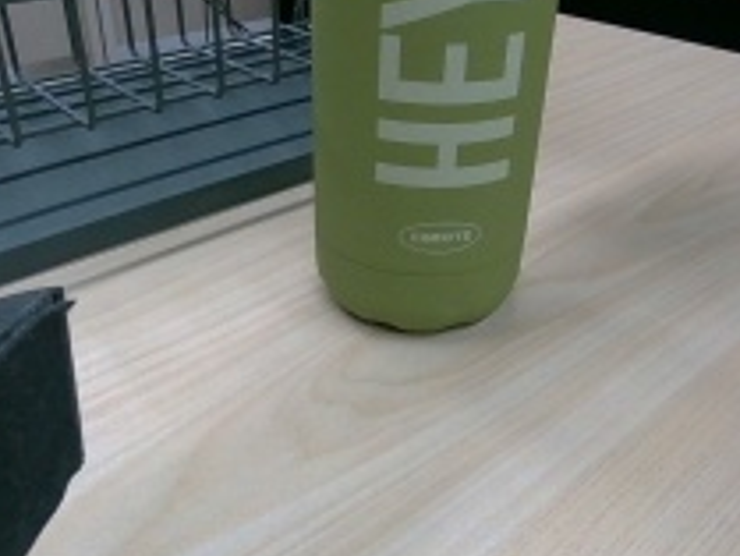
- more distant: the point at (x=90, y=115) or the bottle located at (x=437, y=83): point at (x=90, y=115)
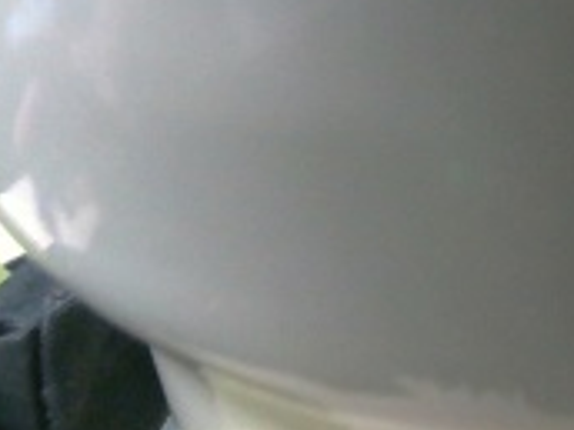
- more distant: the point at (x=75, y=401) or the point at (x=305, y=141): point at (x=75, y=401)
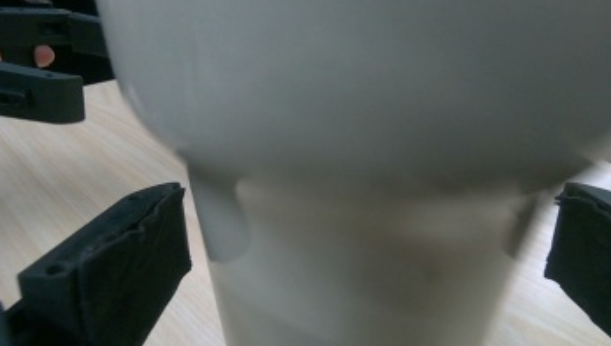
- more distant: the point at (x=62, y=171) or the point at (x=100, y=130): point at (x=100, y=130)
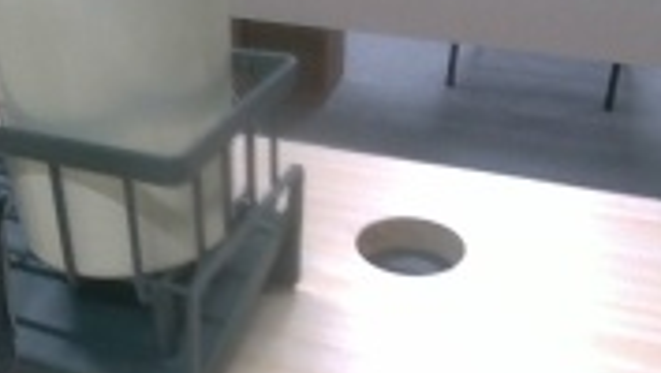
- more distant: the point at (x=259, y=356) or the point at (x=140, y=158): point at (x=259, y=356)
